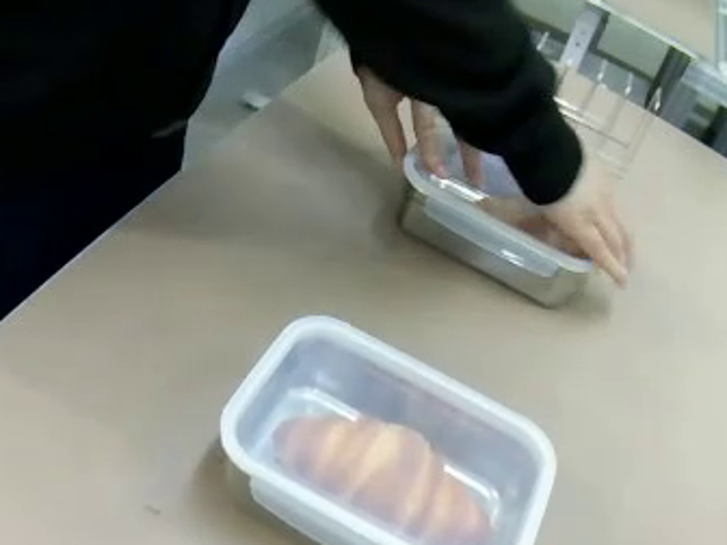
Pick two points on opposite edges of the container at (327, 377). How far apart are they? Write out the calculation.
Real size ≈ 19.4 cm
Opposite edges: (240, 385), (532, 540)
Apparent size = sqrt((532 - 240)^2 + (540 - 385)^2) = 331 px
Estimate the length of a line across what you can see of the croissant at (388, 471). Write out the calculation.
Real size ≈ 14.2 cm
Opposite edges: (289, 419), (488, 524)
Apparent size = sqrt((488 - 289)^2 + (524 - 419)^2) = 225 px
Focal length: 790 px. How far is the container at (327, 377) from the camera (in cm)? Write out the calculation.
Distance = focal length * real size / apparent size = 790 * 19.4 / 331 = 46.3 cm
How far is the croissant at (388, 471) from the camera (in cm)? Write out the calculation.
Distance = focal length * real size / apparent size = 790 * 14.2 / 225 = 49.9 cm
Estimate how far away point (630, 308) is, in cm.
67.7
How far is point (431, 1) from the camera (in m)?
0.454
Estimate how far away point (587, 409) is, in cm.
58.3
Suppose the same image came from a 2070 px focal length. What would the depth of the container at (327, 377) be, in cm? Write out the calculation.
Distance = focal length * real size / apparent size = 2070 * 19.4 / 331 = 121.3 cm
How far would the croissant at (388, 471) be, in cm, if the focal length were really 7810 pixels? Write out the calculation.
Distance = focal length * real size / apparent size = 7810 * 14.2 / 225 = 492.9 cm
